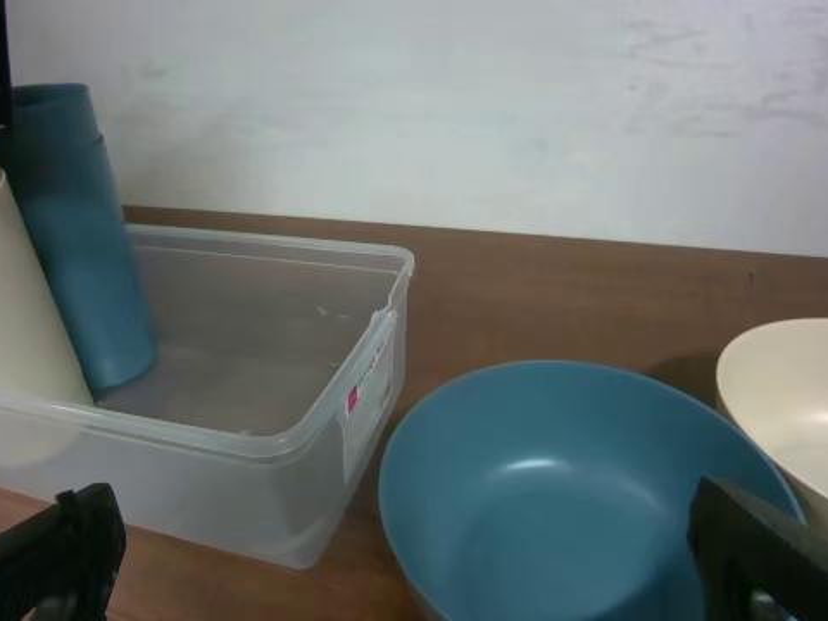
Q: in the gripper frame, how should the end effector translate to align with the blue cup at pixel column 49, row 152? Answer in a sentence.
In the plane at right angles to the fingers, the tool must move to align with the blue cup at pixel column 49, row 152 by 19.6 centimeters left and 2.1 centimeters up.

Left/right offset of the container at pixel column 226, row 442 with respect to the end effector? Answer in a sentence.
The lateral move that lines the hand up with the container at pixel column 226, row 442 is 6.7 centimeters left.

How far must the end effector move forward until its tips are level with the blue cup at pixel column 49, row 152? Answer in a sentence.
Along the gripper's pointing direction, the blue cup at pixel column 49, row 152 lies ahead of the fingertips by 24.9 centimeters.

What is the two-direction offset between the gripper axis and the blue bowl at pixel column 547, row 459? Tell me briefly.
Go 8.5 centimeters right and 13.4 centimeters down.

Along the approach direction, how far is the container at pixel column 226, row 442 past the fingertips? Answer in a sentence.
To be level with the container at pixel column 226, row 442, the gripper must still advance 11.0 centimeters.

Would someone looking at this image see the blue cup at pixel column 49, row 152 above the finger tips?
Yes.

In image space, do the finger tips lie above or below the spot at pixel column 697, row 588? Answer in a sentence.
In the 2D image, the finger tips are above the spot at pixel column 697, row 588.

